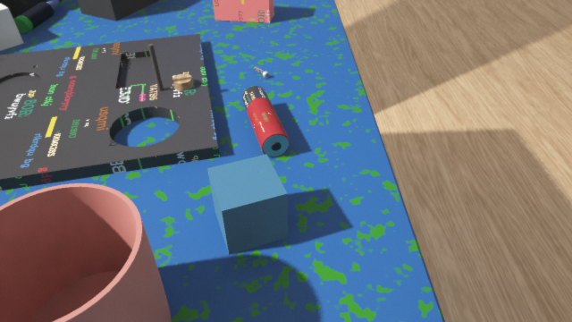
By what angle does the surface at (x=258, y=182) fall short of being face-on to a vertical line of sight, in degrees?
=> 0 degrees.
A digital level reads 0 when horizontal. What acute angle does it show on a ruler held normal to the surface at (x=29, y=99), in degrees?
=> 90 degrees.
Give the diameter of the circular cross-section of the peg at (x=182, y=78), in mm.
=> 17 millimetres.
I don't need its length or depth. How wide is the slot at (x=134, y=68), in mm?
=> 29 millimetres.
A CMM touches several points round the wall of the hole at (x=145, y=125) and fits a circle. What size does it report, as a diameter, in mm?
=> 53 millimetres.
